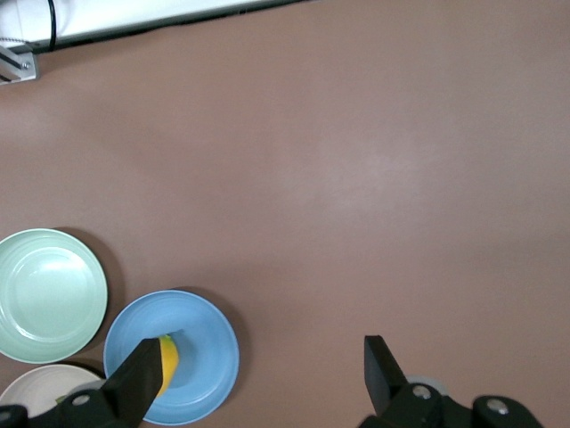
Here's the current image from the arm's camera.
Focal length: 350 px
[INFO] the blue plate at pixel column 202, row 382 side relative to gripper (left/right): left
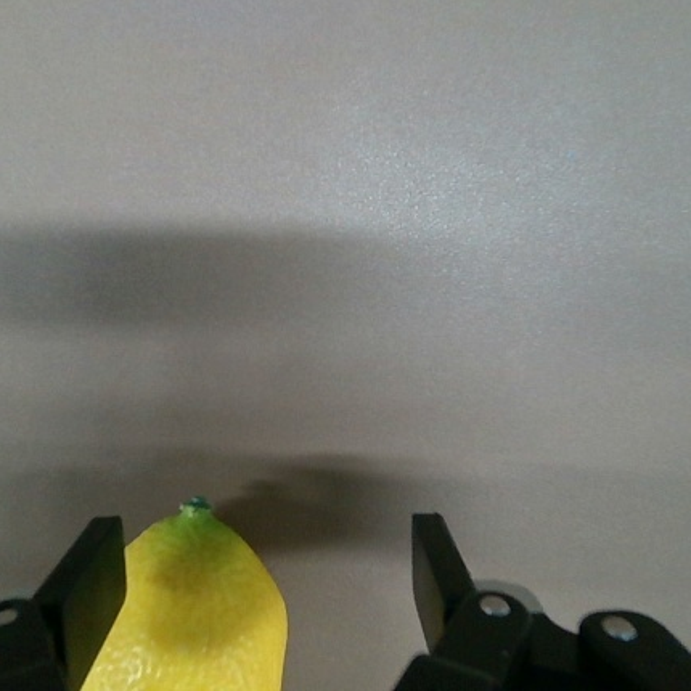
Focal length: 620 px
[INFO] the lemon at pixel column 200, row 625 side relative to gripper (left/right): left
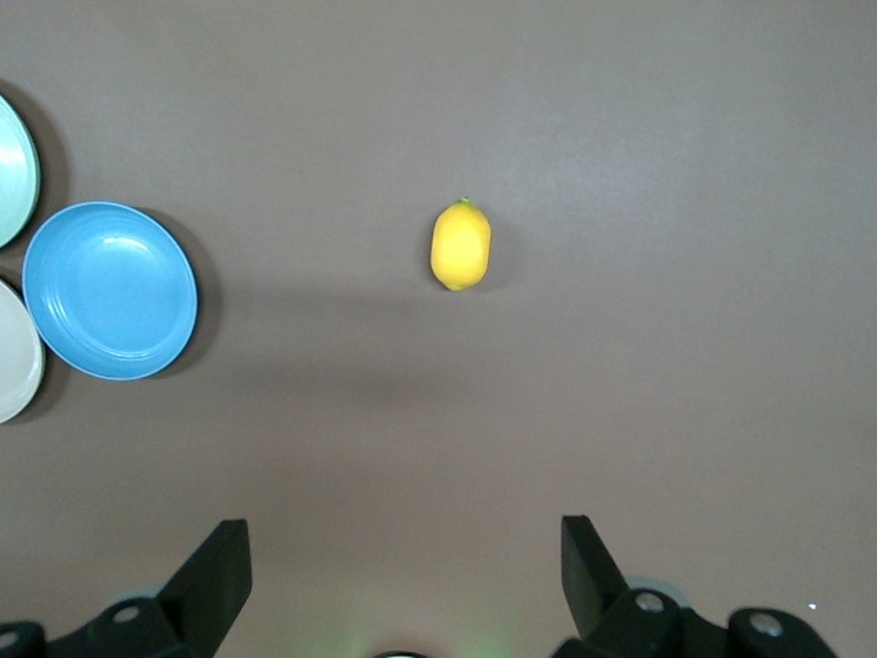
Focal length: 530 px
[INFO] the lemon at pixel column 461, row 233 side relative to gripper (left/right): right
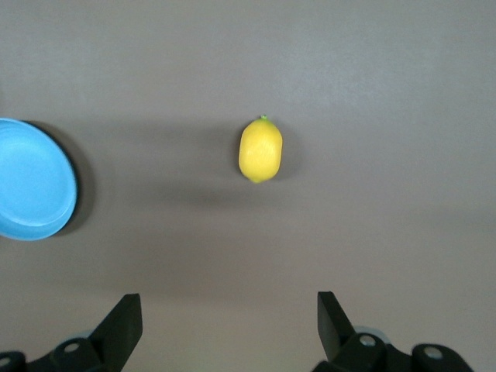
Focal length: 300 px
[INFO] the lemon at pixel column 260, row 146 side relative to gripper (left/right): right
